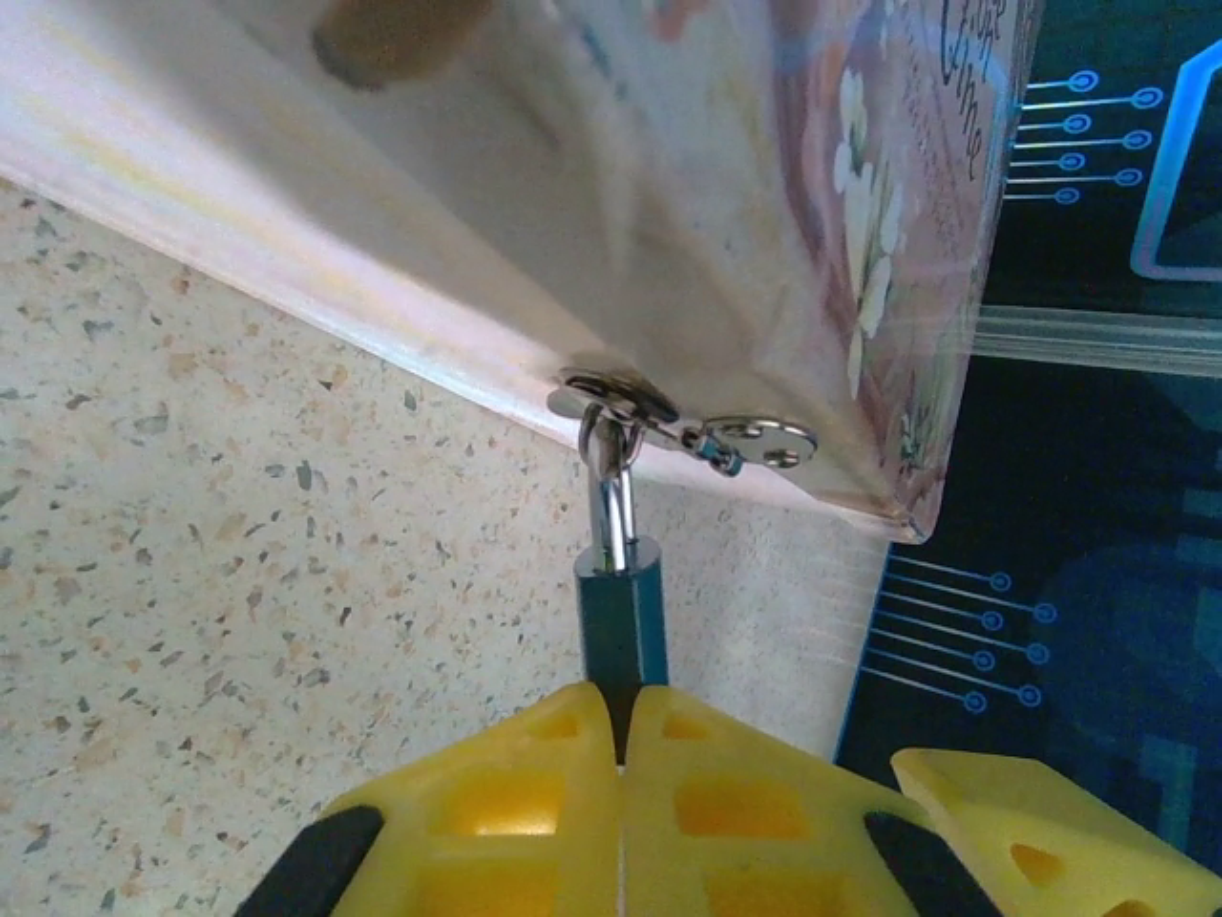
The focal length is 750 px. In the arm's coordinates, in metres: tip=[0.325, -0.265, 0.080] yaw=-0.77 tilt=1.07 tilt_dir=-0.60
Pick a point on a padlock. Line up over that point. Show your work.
Padlock: pixel (623, 621)
Spot straight below the gripper: (271, 598)
Offset right in the picture ≈ 0.001 m
Offset up in the picture ≈ 0.015 m (as if seen from straight overhead; perspective puts the point's pixel below the landing spot)
Picture right, in the arm's axes = (cos(yaw), sin(yaw)) = (cos(-0.77), sin(-0.77)) = (0.718, -0.696)
Picture up, in the arm's axes = (-sin(yaw), cos(yaw)) = (0.696, 0.718)
Move = offset right × picture right + offset up × picture up = 0.001 × (0.718, -0.696) + 0.015 × (0.696, 0.718) = (0.011, 0.010) m
Goal = tip + move = (0.325, -0.265) + (0.011, 0.010) = (0.336, -0.255) m
Distance to move = √(0.011² + 0.010²) = 0.015 m
Lined up before the move (within 0.02 m)? 0.015 < 0.02, so yes
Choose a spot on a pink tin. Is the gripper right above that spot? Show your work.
Pink tin: pixel (573, 172)
Spot straight below the gripper: (271, 598)
Offset right in the picture ≈ -0.022 m (as if seen from straight overhead; perspective puts the point's pixel right of the landing spot)
Offset up in the picture ≈ 0.065 m
Picture right, in the arm's axes = (cos(yaw), sin(yaw)) = (cos(-0.77), sin(-0.77)) = (0.718, -0.696)
Picture up, in the arm's axes = (-sin(yaw), cos(yaw)) = (0.696, 0.718)
Move = offset right × picture right + offset up × picture up = -0.022 × (0.718, -0.696) + 0.065 × (0.696, 0.718) = (0.029, 0.062) m
Goal = tip + move = (0.325, -0.265) + (0.029, 0.062) = (0.354, -0.203) m
Distance to move = √(0.029² + 0.062²) = 0.068 m
Lined up (within 0.02 m)? 0.068 ≥ 0.02, so no
